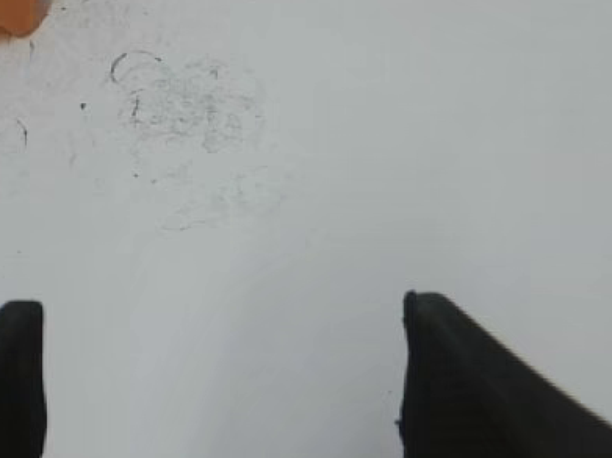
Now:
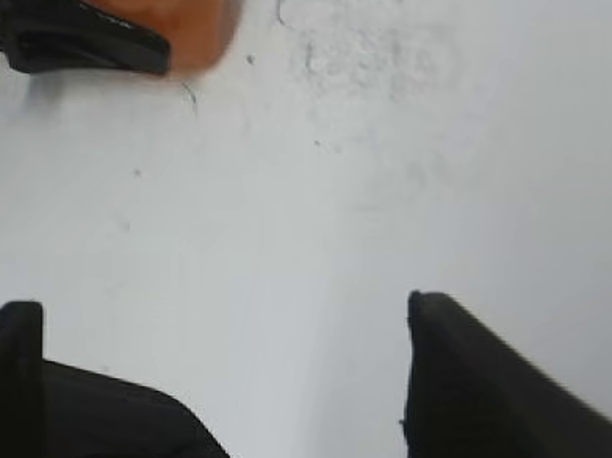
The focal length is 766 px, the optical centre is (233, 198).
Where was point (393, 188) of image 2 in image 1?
[201, 215]
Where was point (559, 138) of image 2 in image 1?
[337, 186]
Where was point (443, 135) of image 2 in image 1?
[245, 177]
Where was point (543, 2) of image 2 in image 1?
[328, 89]
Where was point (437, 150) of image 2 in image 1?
[240, 188]
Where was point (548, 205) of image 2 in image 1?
[327, 235]
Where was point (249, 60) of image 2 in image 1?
[82, 106]
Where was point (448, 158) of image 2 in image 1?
[248, 195]
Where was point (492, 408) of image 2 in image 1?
on the gripper
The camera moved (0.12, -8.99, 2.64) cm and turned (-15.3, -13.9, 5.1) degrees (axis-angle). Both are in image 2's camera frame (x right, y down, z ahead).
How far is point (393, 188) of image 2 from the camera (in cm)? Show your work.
In image 1: (201, 215)
Lens distortion: small
Corrected for the turn = (201, 215) rotated by (15.3, 13.9, -5.1) degrees = (384, -2)
Disparity in y = -2 - 188 = -190 px
Pixels from centre = -2 - 198 = -200 px
Depth = (focal length * move down - pixels from centre * move ahead) / disparity = (766 * (-8.99) - (-200) * 2.64) / (-190) = (-6886.34 - (-528)) / (-190) = -6358.34 / (-190) = 33.5 cm
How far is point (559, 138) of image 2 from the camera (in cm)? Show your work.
In image 1: (337, 186)
Lens distortion: small
Corrected for the turn = (337, 186) rotated by (15.3, 13.9, -5.1) degrees = (536, -53)
Disparity in y = -53 - 138 = -191 px
Pixels from centre = -53 - 198 = -251 px
Depth = (focal length * move down - pixels from centre * move ahead) / disparity = (766 * (-8.99) - (-251) * 2.64) / (-191) = (-6886.34 - (-662.64)) / (-191) = -6223.7 / (-191) = 32.6 cm
